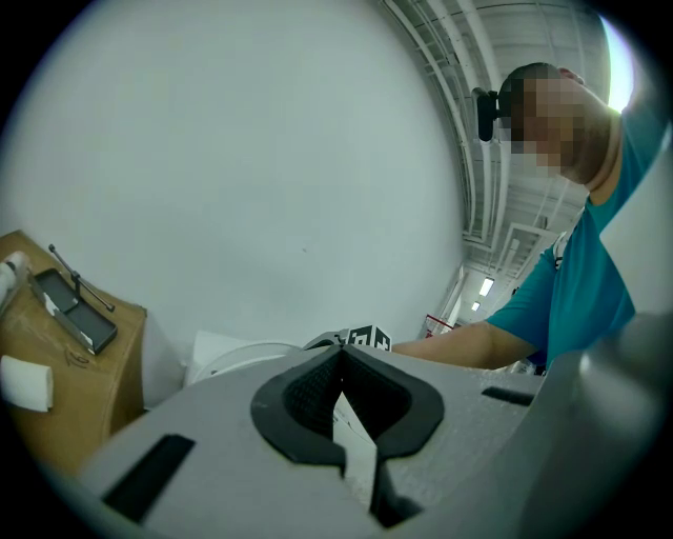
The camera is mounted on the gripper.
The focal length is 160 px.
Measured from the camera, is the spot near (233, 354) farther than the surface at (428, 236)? no
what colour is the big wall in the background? white
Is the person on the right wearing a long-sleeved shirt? No, the shirt has short sleeves.
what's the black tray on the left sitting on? a brown, box-like surface
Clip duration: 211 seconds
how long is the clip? The clip is 211 seconds long.
